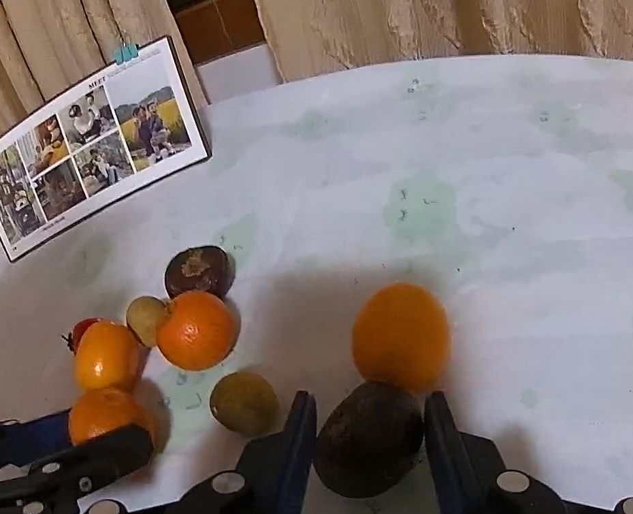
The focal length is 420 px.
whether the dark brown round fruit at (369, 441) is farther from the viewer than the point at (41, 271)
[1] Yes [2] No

[2] No

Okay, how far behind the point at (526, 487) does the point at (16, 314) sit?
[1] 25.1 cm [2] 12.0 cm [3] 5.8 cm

[1] 25.1 cm

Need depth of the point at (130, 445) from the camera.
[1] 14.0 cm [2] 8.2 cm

[1] 14.0 cm

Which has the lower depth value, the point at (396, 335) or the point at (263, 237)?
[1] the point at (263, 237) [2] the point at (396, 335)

[2] the point at (396, 335)

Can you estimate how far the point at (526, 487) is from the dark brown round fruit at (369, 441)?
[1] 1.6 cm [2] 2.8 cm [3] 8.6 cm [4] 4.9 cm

[4] 4.9 cm

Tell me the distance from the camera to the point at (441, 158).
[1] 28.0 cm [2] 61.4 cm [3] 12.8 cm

[1] 28.0 cm

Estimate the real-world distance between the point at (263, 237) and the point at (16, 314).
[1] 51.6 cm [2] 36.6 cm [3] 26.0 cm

[3] 26.0 cm

